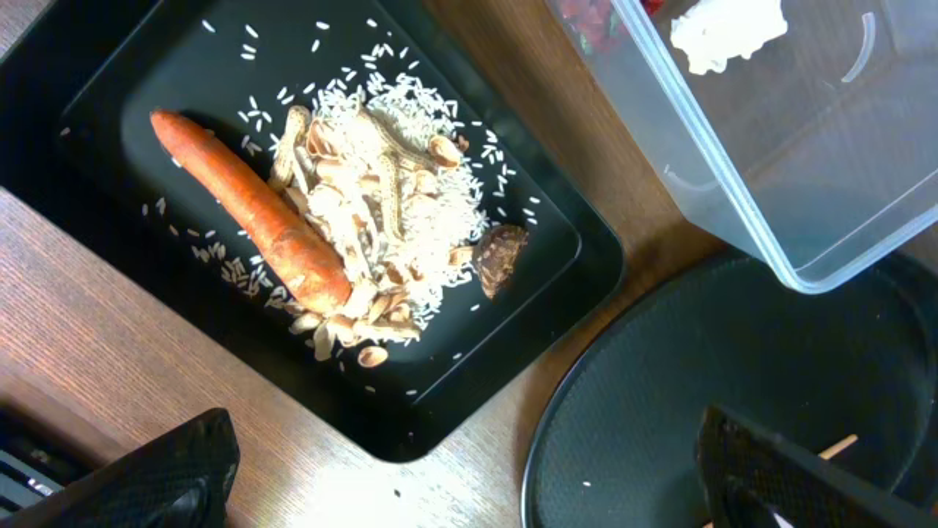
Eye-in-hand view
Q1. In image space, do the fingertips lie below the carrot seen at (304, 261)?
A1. yes

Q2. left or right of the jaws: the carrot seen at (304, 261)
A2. left

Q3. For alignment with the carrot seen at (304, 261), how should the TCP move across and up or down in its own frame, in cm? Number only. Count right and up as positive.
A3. -8.5, -3.4

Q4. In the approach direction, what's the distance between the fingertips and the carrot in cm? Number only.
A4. 14.9

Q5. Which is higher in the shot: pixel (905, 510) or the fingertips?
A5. the fingertips

